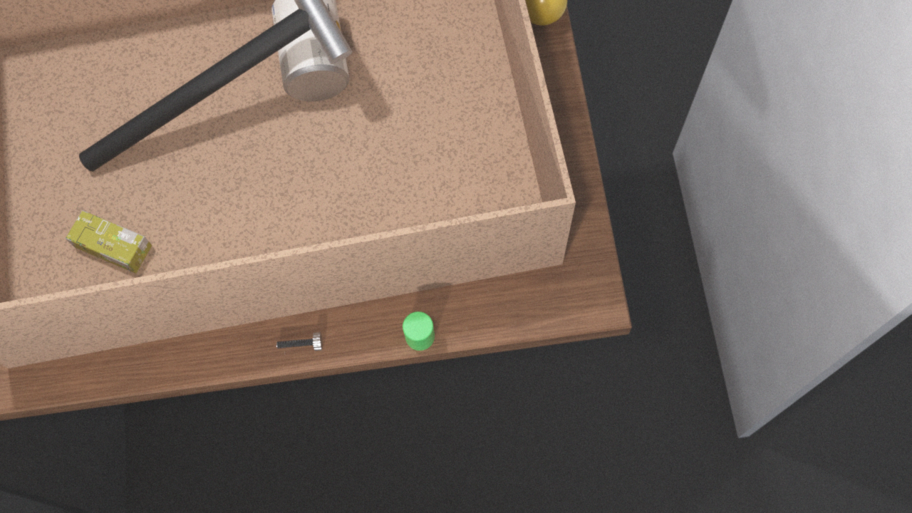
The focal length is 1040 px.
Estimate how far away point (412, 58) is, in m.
1.21
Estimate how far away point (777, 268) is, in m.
1.54
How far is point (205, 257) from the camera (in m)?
1.13
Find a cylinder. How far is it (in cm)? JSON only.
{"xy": [418, 330], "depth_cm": 105.8}
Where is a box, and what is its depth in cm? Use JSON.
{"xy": [109, 241], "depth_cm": 110.9}
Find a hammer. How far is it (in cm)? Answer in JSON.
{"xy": [221, 75], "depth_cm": 110.9}
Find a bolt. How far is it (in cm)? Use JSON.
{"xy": [304, 342], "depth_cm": 108.5}
